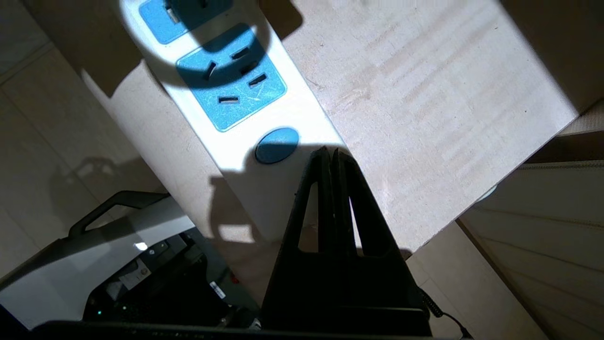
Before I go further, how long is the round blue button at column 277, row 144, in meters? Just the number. 0.021
